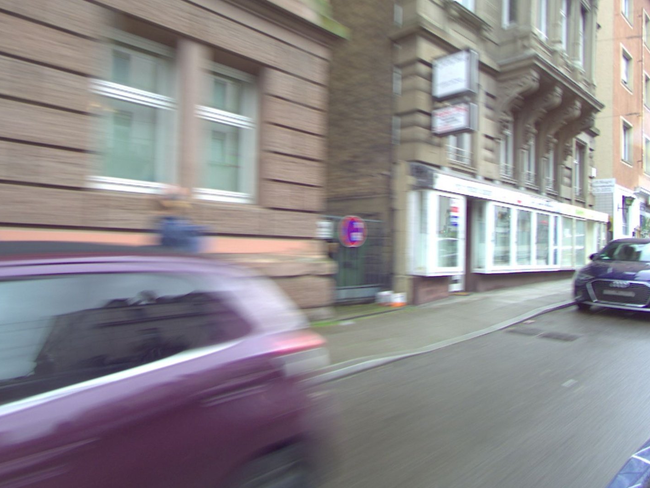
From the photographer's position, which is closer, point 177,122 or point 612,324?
point 177,122

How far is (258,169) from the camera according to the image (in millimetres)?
6655

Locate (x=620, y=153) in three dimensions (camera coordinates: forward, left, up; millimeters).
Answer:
(20418, -12489, 3739)

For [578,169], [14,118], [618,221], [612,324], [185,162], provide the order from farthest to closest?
[618,221]
[578,169]
[612,324]
[185,162]
[14,118]

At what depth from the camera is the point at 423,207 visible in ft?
31.4

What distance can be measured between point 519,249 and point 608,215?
6.92 m

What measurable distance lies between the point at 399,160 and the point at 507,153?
16.7 feet

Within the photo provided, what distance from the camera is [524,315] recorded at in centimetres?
842

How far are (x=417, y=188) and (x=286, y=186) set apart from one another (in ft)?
11.8

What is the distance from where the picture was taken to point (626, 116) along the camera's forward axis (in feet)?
69.1

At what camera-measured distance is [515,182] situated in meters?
13.0

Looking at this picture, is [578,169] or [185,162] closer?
[185,162]

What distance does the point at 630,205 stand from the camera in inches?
885

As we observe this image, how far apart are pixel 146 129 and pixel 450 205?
22.3ft

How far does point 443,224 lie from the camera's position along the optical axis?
10213 millimetres

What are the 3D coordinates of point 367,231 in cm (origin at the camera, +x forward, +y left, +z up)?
(1013, -93, 27)

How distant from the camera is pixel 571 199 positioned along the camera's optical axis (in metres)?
15.9

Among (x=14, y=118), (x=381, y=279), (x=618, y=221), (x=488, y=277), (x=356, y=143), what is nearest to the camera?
(x=14, y=118)

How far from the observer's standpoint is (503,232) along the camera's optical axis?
13.0 metres

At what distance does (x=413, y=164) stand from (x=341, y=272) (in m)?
2.60

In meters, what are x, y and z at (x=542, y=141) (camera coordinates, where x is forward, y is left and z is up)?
(14.17, -6.48, 2.97)

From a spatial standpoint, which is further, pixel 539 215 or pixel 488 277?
pixel 539 215

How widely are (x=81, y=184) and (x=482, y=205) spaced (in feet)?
30.4
